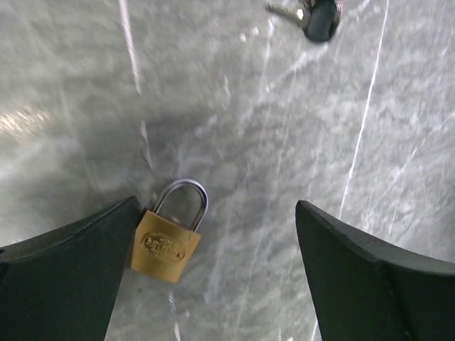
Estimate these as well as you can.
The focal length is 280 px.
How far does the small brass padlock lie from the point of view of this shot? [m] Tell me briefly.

Approximately 0.151 m.

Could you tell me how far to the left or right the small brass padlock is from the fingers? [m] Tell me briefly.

About 0.027 m to the left.

